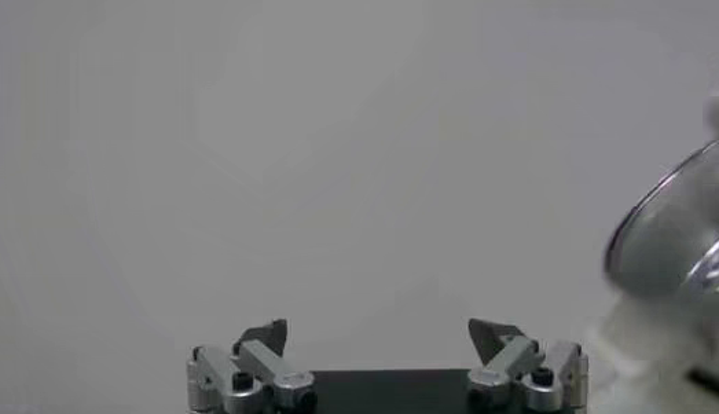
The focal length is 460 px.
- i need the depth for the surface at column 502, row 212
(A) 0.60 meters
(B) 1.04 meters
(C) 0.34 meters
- (A)
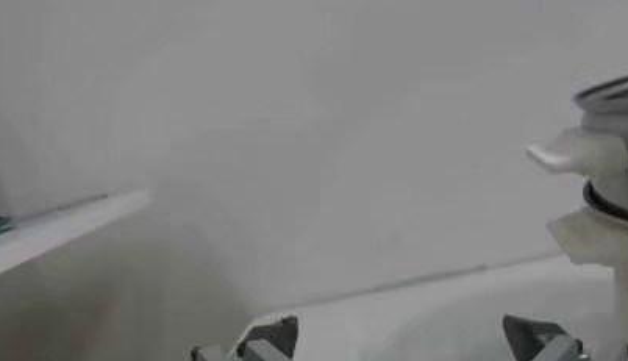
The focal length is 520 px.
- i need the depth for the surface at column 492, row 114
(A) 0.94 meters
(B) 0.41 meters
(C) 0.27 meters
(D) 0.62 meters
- (D)
